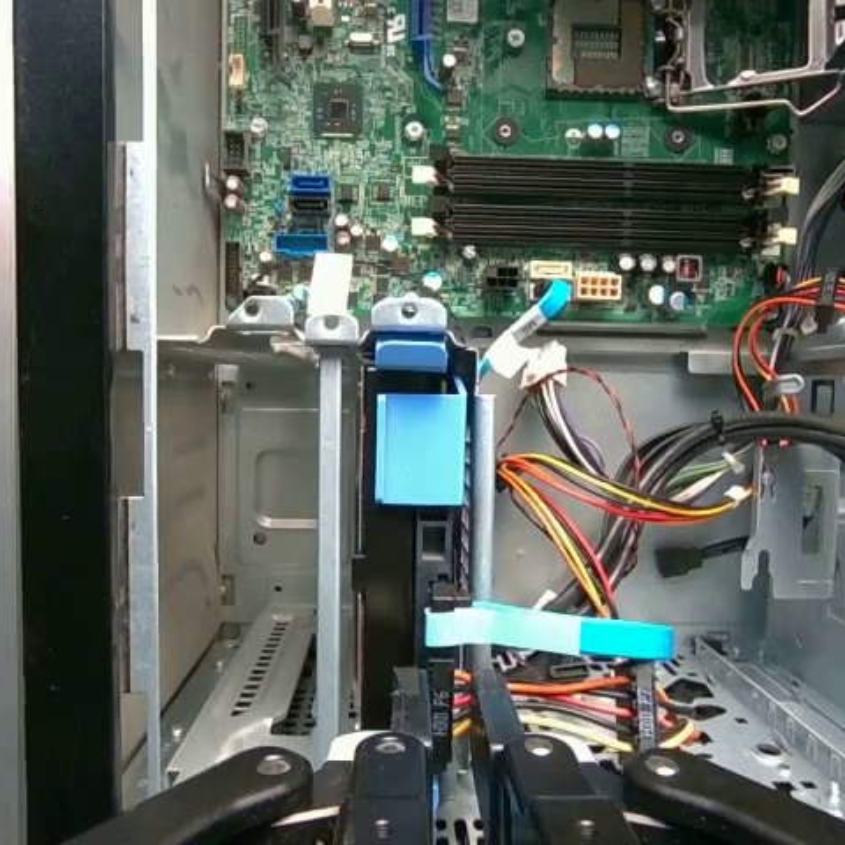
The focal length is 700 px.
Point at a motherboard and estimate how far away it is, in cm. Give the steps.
Pixel: (553, 159)
Edges: (220, 163), (789, 163)
Span in pixels = 789 − 220 = 569 px
Actual span ≈ 24.3 cm
Distance from the camera = focal length × actual span ÷ span in pixels = 700 × 24.3 ÷ 569 = 29.9 cm
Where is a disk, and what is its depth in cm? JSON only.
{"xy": [421, 529], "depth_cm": 16.8}
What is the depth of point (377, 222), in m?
0.296
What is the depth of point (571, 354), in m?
0.312
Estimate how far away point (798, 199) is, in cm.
30.5
